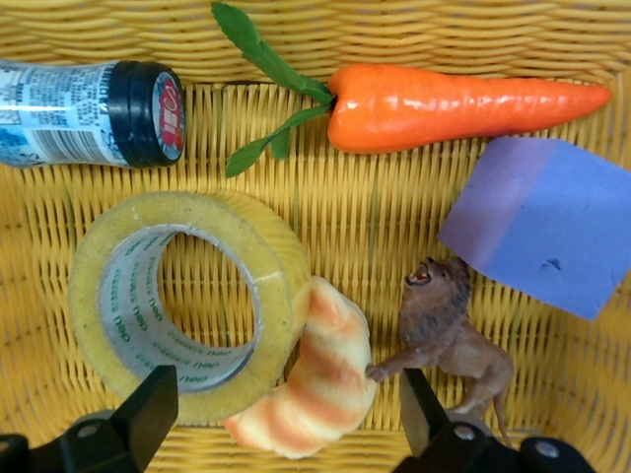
Input: Turn the picture a quarter turn counterclockwise: would the striped croissant toy be below or above the purple block at column 542, row 237? Return JSON.
Output: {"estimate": "below"}
Input: If a robot misplaced the striped croissant toy onto the purple block at column 542, row 237's location, which direction in the image fixes it, right or left? Return JSON.
Output: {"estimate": "left"}
Input: Which of the purple block at column 542, row 237 or the striped croissant toy survives longer if the picture is cropped downward from its top? Return JSON.
Output: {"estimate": "the striped croissant toy"}
Input: If a waterline drawn on the image rose steadily from its bottom edge, which of the striped croissant toy or the purple block at column 542, row 237 would it reach last? Return JSON.
Output: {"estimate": "the purple block"}
